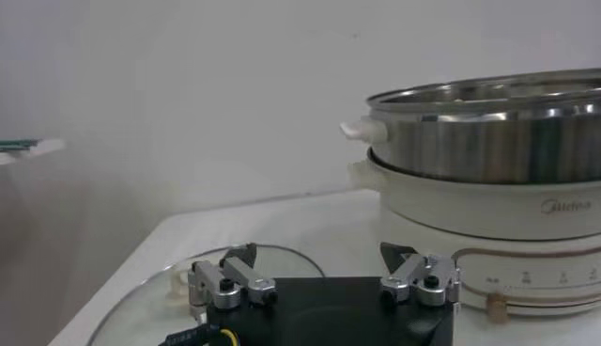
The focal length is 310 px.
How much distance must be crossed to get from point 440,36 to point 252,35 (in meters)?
0.382

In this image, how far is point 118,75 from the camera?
0.617 metres

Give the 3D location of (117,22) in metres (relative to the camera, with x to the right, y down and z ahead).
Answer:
(-0.358, -0.296, 0.588)

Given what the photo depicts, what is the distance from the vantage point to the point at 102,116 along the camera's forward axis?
639 millimetres

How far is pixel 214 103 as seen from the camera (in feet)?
2.111

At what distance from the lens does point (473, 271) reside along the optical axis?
0.303 m

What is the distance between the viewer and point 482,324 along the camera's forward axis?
30.7cm

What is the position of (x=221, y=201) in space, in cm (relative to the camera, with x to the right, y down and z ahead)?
(-18.9, 5.9, 70.7)

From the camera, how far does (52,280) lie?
0.747 metres

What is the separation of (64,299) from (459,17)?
1117 mm

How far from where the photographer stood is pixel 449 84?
1.605 ft

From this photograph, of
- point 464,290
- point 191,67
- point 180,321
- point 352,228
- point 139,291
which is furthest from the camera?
point 191,67

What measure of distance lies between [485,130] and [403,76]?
427mm

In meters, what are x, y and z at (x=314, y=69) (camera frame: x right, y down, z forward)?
(0.022, -0.218, 0.632)

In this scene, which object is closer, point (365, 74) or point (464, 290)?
point (464, 290)

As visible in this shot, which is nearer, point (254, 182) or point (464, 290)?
point (464, 290)

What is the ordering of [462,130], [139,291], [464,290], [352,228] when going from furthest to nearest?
[352,228] → [139,291] → [464,290] → [462,130]

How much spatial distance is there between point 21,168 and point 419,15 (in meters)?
0.897

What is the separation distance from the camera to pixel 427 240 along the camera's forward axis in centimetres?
33.0

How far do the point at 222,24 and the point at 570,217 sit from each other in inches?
24.05

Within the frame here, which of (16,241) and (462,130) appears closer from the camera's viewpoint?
(462,130)

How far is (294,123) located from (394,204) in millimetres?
356

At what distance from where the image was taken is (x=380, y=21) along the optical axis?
0.610m
